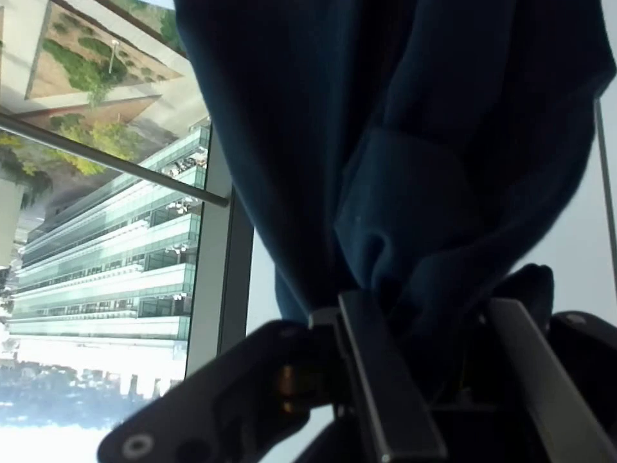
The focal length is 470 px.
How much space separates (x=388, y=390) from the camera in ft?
0.29

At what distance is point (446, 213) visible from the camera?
4.95 inches

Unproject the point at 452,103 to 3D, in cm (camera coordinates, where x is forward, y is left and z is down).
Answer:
(12.8, -3.9, -3.4)

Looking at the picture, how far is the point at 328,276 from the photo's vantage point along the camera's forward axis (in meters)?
0.15

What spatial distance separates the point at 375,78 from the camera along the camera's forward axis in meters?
0.14

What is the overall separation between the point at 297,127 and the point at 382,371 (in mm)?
83

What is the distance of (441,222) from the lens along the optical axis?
0.12m

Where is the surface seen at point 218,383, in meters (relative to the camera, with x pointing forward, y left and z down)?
(0.098, 0.019, 0.032)

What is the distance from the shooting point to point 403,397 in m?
0.09

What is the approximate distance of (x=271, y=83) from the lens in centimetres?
14.9

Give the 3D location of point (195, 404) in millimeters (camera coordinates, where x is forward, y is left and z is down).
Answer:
(91, 22, 34)

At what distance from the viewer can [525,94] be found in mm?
132

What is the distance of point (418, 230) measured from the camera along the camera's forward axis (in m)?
0.13
